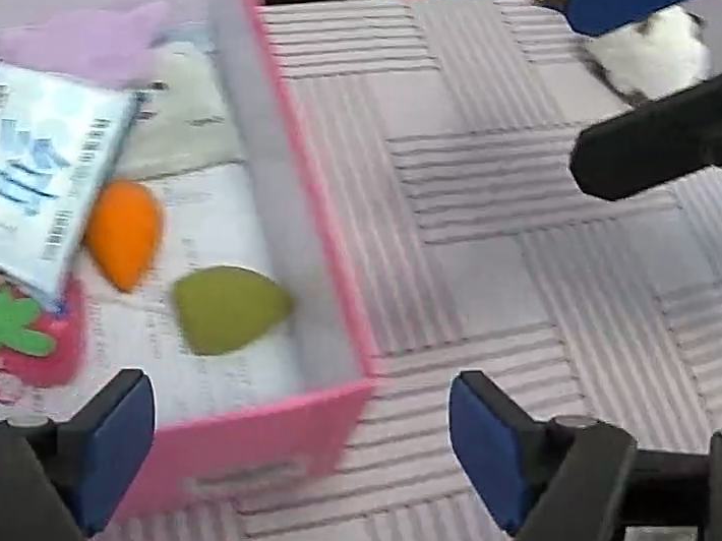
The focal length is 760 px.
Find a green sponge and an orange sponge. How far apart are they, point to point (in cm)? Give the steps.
Green sponge: pixel (230, 307), depth ≈ 32.8 cm
Orange sponge: pixel (128, 234), depth ≈ 34.4 cm
Difference in the image plane ≈ 5.8 cm
Depth difference = 34.4 - 32.8 = 1.6 cm
Distance = √(difference in the image plane² + depth difference²) = √(5.8² + 1.6²) = 6.0 cm
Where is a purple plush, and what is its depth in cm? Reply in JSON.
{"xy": [98, 46], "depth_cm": 38.3}
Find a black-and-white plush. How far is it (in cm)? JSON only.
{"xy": [657, 51], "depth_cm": 44.1}
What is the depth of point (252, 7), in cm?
34.3
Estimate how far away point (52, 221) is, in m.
0.32
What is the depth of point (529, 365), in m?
0.36
